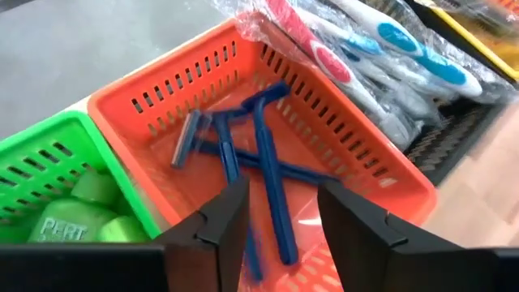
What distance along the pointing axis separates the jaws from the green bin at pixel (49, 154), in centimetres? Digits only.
2.4
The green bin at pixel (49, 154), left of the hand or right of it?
left
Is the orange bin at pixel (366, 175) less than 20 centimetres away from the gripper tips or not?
Yes
